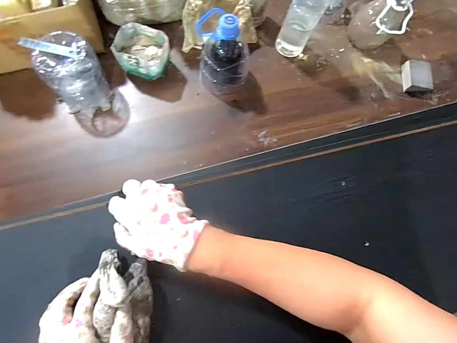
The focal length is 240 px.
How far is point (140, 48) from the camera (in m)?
0.462
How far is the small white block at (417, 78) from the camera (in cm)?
53.6
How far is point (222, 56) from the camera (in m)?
0.411
